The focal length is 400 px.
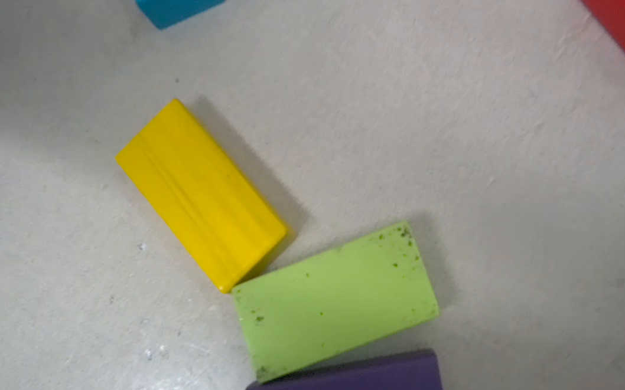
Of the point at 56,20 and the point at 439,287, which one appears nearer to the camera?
the point at 439,287

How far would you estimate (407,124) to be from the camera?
0.145 metres

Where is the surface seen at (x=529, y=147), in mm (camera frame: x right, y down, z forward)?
(76, -15, 135)

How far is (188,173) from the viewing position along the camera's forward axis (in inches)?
5.57

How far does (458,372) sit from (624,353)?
54 mm

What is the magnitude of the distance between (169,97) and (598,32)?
0.158 metres

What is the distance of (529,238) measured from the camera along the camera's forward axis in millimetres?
128

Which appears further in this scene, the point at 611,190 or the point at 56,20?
the point at 56,20

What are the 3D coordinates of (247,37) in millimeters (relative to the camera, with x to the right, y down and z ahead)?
(-24, -54, 164)

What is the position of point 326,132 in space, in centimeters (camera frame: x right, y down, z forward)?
(0.6, -2.0, 15.0)

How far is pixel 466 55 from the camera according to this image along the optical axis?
146 millimetres

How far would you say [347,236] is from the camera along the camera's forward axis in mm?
140

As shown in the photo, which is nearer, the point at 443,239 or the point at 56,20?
the point at 443,239

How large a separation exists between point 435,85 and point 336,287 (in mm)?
77

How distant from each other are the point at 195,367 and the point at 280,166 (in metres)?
0.074

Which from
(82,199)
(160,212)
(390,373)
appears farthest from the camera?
(82,199)

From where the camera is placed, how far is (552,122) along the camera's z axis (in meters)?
0.135

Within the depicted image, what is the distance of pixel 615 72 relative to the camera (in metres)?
0.135

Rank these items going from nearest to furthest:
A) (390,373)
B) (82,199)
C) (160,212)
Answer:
1. (390,373)
2. (160,212)
3. (82,199)

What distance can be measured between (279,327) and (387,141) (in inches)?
2.80

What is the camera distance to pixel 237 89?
0.525 feet

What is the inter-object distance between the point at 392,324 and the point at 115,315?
10.3cm

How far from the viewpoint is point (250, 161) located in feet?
0.501
